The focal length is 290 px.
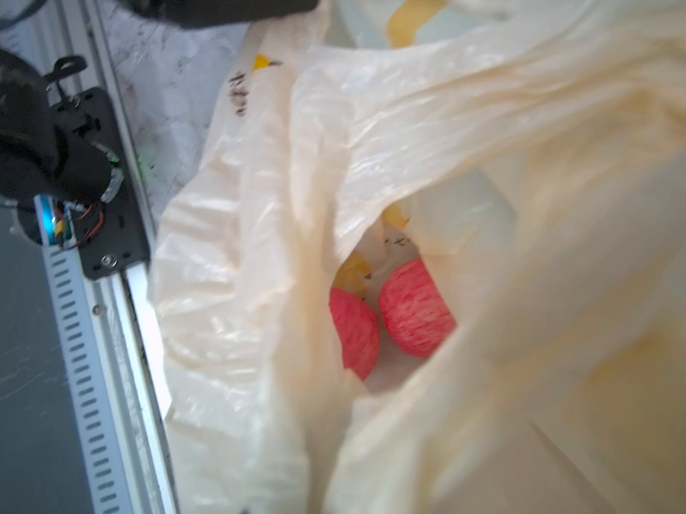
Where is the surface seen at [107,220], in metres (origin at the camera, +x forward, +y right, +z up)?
(0.294, -0.256, 0.037)

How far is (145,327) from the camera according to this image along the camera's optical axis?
0.292 metres

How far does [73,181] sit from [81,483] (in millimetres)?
284

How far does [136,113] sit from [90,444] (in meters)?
0.340

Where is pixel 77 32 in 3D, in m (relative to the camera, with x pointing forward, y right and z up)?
(0.330, -0.329, 0.260)

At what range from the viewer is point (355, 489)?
0.063 meters

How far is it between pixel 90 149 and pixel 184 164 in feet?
0.281

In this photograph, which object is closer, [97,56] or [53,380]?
[53,380]

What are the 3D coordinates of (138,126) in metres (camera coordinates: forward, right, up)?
(0.316, -0.238, 0.141)

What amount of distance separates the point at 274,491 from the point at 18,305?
1.371ft

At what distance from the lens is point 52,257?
0.980 ft

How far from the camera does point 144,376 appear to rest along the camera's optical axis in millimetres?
287

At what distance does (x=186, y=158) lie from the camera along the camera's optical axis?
31.0 centimetres

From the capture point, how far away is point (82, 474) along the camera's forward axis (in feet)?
0.900

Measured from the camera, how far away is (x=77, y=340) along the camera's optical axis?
0.289 meters

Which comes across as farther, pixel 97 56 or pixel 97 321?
pixel 97 56

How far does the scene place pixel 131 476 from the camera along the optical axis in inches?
10.79

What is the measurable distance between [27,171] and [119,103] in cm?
15.2

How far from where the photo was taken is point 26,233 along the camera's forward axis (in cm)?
30.2

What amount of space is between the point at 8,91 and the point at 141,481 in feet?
1.097
